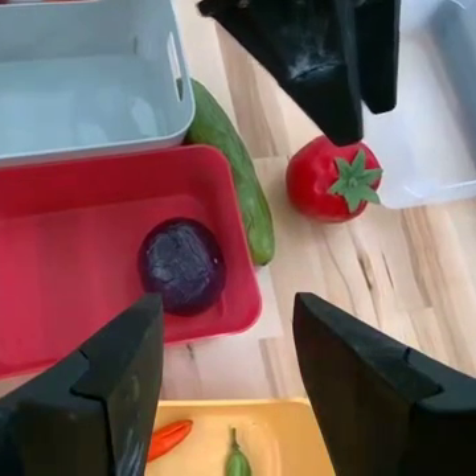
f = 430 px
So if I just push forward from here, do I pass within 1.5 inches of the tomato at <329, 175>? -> Nope.
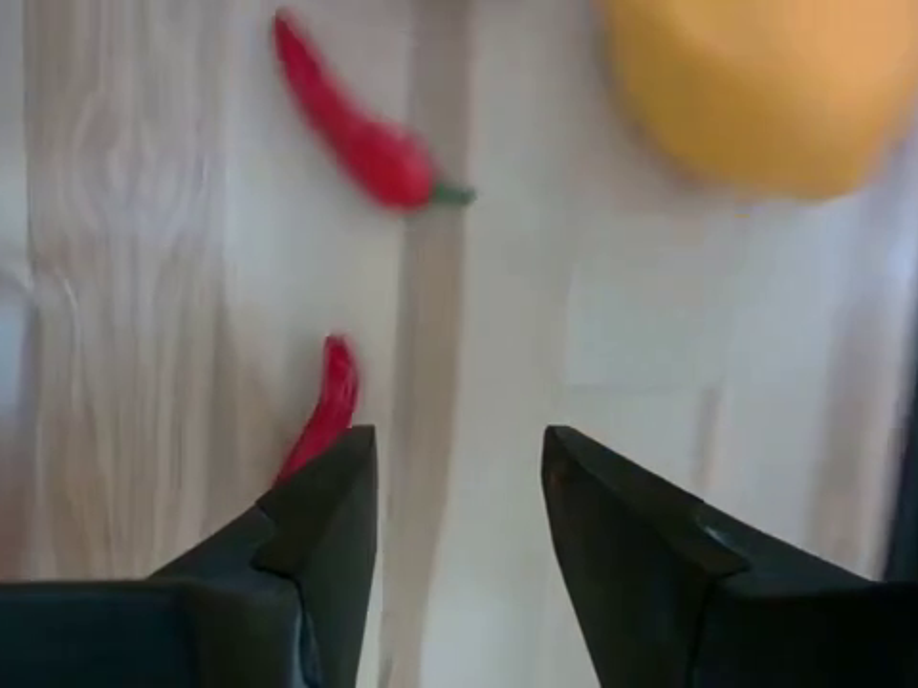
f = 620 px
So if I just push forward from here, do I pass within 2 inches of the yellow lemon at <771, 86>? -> Nope.
